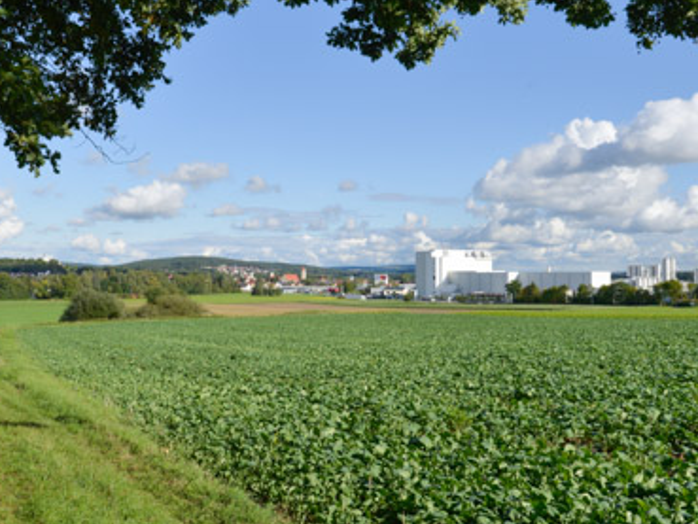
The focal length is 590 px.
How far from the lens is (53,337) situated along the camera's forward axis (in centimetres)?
3953

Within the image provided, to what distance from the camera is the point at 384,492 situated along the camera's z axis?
7.38 metres

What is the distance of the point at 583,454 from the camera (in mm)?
8720

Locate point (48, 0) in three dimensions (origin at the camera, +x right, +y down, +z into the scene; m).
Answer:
(-3.81, -3.28, 7.37)

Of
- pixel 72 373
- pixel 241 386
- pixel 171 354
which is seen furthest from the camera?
pixel 171 354

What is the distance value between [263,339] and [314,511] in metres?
29.3

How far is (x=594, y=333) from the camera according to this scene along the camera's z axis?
38.5 metres

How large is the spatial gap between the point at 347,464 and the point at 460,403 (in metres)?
5.53

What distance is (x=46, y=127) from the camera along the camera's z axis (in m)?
9.21

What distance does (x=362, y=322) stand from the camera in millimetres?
58248

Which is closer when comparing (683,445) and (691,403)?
(683,445)

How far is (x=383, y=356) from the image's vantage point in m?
25.1

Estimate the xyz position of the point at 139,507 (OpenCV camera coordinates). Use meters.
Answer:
(-2.70, 3.16, 7.38)

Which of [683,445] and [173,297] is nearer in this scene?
[683,445]

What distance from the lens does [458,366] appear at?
68.4 feet

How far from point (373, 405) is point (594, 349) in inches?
682

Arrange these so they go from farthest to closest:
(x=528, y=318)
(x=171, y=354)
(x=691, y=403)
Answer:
(x=528, y=318) → (x=171, y=354) → (x=691, y=403)

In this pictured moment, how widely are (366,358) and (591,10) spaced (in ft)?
58.5

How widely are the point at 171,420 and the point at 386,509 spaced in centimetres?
665

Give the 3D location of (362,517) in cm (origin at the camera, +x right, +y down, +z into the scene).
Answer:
(14, 301, 684)

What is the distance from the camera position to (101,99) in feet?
30.2

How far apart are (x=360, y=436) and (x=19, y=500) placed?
5.28 m

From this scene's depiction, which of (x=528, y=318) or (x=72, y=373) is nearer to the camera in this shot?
(x=72, y=373)
